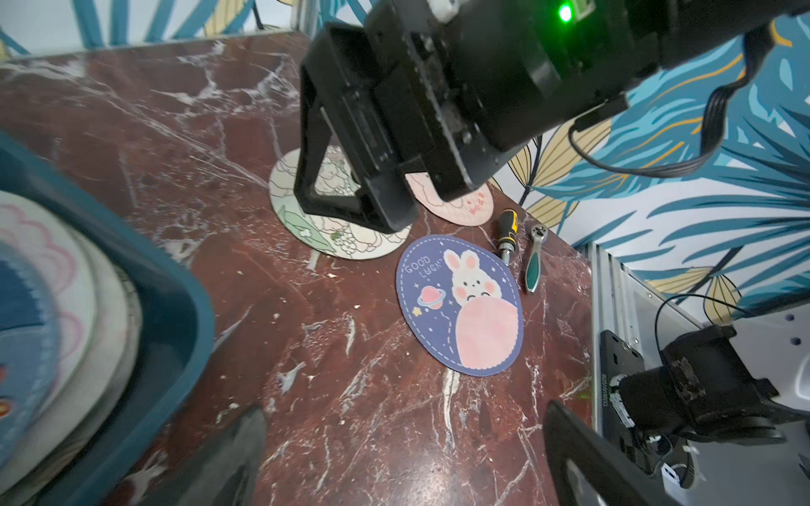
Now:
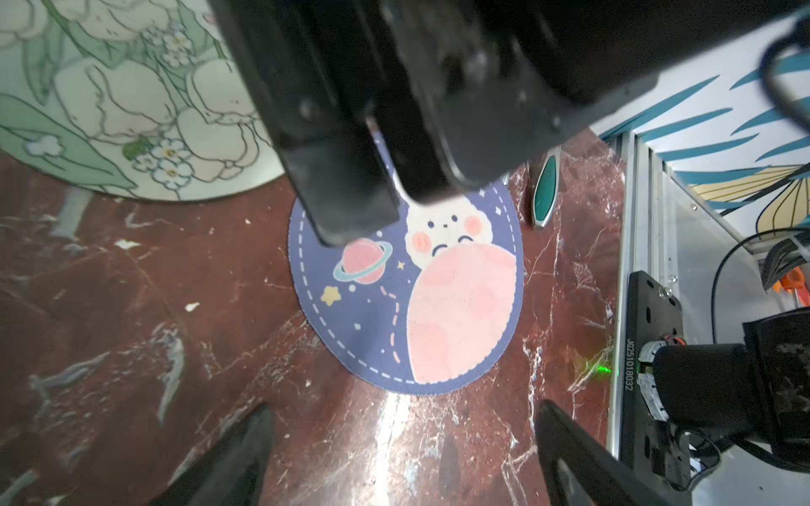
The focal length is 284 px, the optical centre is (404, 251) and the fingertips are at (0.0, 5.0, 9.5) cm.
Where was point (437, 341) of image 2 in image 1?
[473, 346]
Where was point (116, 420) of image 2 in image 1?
[331, 349]
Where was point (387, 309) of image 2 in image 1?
[445, 324]
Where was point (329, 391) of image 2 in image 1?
[417, 360]
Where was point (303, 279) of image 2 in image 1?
[404, 301]
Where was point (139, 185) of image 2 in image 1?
[336, 251]
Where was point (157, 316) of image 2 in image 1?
[344, 308]
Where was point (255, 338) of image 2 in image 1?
[383, 326]
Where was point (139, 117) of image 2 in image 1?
[336, 223]
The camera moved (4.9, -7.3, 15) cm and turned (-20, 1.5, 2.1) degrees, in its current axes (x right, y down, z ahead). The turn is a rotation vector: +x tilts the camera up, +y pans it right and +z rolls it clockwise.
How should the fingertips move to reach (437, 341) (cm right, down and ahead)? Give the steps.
In image 1: (473, 346)
Lens distortion: small
Corrected for the turn = (473, 346) rotated by (20, -1.5, -2.1) degrees = (463, 241)
Shift in y = 241 - 341 = -100 px
Pixels from centre = 241 - 251 = -10 px
Depth = (focal length * move down - pixels from centre * move ahead) / shift = (284 * (-7.3) - (-10) * 15) / (-100) = (-2073.2 - (-150)) / (-100) = -1923.2 / (-100) = 19.2 cm
Right of the camera ~ 2.2 cm
Down from the camera ~ 5.7 cm
Offset = (right, down, depth) - fingertips = (2.2, 5.7, 19.2) - (0.0, 5.0, 9.5) = (2.2, 0.7, 9.7) cm
Would the fingertips close on that exact spot? no
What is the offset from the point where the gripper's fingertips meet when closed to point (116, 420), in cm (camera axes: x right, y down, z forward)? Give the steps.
In image 1: (331, 349)
Lens distortion: small
Corrected for the turn = (331, 349) rotated by (20, -1.5, -2.1) degrees = (329, 249)
Shift in x = 329 - 116 = 213 px
Pixels from centre = 329 - 404 = -75 px
Depth = (focal length * move right - pixels from centre * move ahead) / shift = (284 * 4.9 - (-75) * 15) / 213 = (1391.6 - (-1125)) / 213 = 2516.6 / 213 = 11.8 cm
Right of the camera ~ -12.0 cm
Down from the camera ~ 6.6 cm
Offset = (right, down, depth) - fingertips = (-12.0, 6.6, 11.8) - (0.0, 5.0, 9.5) = (-12.0, 1.6, 2.3) cm
Would the fingertips close on that exact spot? no
